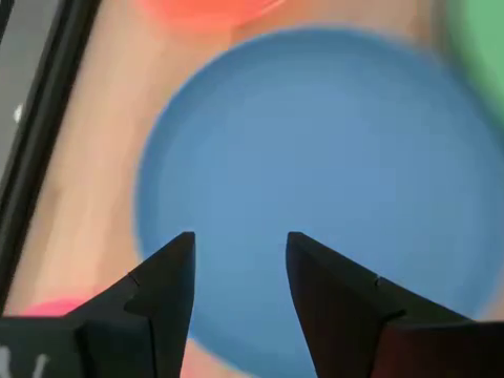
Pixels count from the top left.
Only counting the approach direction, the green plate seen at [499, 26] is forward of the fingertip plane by 10 cm.
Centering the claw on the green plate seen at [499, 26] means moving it 14 cm to the right and 8 cm up.
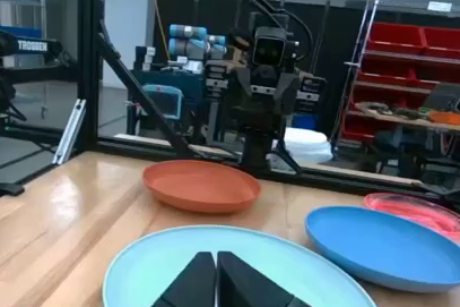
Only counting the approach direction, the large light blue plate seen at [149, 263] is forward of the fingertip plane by 25 cm.
